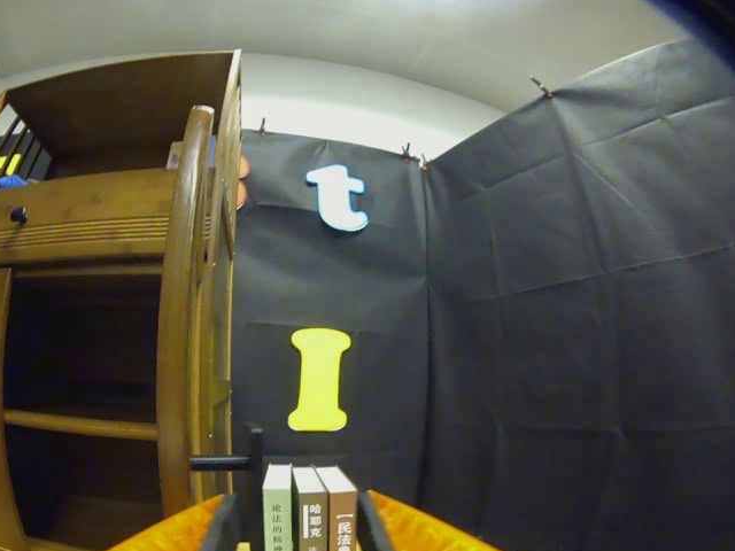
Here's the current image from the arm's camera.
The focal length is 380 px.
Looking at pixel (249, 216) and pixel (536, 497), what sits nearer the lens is pixel (536, 497).
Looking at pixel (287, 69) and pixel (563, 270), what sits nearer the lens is pixel (563, 270).
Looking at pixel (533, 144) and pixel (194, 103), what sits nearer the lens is pixel (194, 103).
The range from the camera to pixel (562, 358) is 0.759m.
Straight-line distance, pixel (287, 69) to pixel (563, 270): 2.055m.
